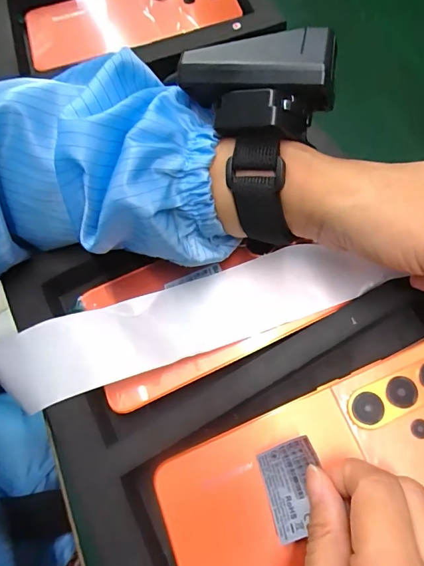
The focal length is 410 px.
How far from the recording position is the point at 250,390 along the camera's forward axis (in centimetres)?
21.0

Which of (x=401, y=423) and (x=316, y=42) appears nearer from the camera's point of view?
(x=316, y=42)

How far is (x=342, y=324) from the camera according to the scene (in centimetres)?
21.3

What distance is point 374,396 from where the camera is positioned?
20.5 centimetres

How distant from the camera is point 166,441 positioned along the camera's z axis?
0.209m

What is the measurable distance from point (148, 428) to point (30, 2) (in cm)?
35.4

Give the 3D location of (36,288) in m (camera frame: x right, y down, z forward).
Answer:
(-0.097, 0.003, 0.253)

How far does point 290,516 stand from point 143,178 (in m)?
0.169

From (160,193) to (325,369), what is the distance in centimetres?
13.0

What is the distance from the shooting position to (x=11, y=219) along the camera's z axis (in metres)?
0.232

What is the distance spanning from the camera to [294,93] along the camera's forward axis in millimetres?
173

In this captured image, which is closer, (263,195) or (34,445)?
(263,195)

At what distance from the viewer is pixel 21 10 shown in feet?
1.190

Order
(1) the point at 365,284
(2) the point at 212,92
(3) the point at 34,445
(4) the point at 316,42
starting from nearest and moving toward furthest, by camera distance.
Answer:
1. (4) the point at 316,42
2. (2) the point at 212,92
3. (1) the point at 365,284
4. (3) the point at 34,445

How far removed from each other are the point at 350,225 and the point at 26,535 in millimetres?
327

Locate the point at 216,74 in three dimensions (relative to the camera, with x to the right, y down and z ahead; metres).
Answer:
(0.004, -0.092, 0.181)

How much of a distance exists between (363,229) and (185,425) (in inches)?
5.05

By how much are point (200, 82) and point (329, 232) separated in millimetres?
89

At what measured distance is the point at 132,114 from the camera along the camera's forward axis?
0.190m

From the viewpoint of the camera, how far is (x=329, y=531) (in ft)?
0.524

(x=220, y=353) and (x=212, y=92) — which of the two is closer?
(x=212, y=92)

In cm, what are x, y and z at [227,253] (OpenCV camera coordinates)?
(1.2, -1.7, 23.7)

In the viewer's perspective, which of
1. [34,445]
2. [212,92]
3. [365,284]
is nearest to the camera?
[212,92]
